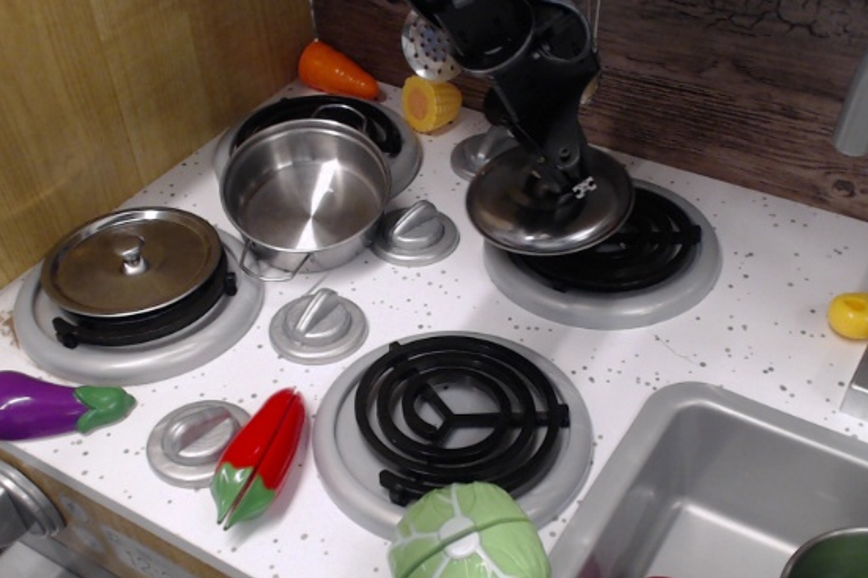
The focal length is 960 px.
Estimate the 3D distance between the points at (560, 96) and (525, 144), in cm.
6.1
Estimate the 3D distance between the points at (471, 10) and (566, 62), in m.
0.061
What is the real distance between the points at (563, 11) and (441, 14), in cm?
5.8
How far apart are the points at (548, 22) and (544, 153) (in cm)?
6.6
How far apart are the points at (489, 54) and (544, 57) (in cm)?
2.7
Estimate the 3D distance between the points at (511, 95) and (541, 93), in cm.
1.7
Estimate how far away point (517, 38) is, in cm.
41.7
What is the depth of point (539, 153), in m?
0.467
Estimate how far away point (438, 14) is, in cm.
40.2
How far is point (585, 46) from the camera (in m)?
0.438
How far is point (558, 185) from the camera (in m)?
0.492
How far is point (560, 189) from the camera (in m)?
0.496
